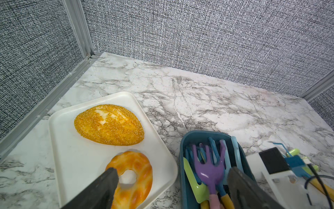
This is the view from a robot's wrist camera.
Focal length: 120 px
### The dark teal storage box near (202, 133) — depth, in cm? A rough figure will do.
I'd estimate 30 centimeters.

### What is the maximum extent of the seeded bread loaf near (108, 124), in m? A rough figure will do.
Probably 0.16 meters.

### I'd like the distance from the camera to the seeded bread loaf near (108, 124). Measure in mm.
Approximately 267 millimeters.

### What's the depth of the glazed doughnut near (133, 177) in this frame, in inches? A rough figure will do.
It's roughly 10 inches from the lens.

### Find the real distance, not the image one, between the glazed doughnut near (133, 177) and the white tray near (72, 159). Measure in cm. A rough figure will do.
Just about 14 centimeters.

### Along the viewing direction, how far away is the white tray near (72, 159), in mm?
Maybe 258 millimeters.

